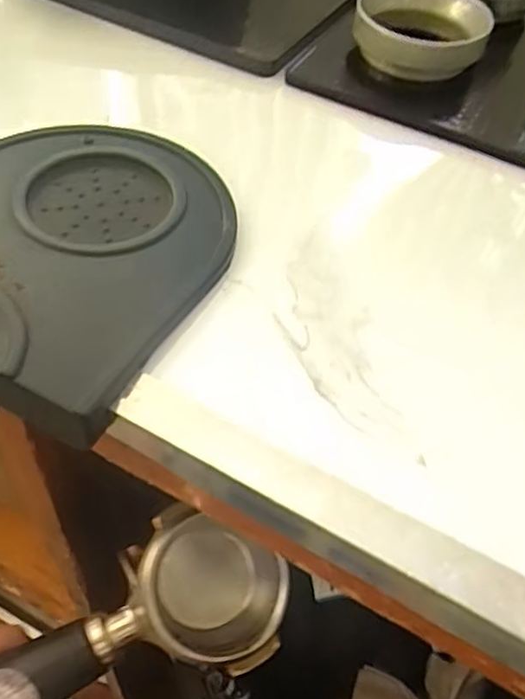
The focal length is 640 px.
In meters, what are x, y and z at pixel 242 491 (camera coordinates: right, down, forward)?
(-0.006, 0.045, 0.200)

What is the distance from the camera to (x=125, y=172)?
28.2cm

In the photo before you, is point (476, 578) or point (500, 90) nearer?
point (476, 578)

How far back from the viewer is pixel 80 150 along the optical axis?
28.8 cm

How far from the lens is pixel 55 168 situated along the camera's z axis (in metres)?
0.279

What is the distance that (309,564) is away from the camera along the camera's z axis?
0.218m

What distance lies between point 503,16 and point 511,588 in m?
0.326

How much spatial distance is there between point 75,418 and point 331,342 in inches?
3.75

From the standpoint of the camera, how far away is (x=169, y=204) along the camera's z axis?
0.271 m

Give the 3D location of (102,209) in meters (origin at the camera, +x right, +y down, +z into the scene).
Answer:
(-0.067, -0.058, 0.268)

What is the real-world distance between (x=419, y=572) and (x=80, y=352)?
0.424ft

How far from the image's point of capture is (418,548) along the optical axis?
18.8 centimetres

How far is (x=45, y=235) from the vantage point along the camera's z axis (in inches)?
9.87

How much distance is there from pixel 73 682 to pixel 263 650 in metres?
0.088

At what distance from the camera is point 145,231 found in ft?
0.855

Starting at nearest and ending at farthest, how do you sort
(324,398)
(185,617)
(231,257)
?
1. (324,398)
2. (231,257)
3. (185,617)

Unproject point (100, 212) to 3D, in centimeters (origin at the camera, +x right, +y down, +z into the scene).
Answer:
(-6.7, -5.7, 26.7)

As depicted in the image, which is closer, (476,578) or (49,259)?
(476,578)

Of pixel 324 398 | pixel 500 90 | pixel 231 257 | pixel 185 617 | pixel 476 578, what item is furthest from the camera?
pixel 500 90

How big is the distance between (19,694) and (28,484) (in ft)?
0.317

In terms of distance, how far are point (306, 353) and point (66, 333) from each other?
0.281 ft

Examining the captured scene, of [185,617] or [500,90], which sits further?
[500,90]

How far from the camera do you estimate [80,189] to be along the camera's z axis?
274mm
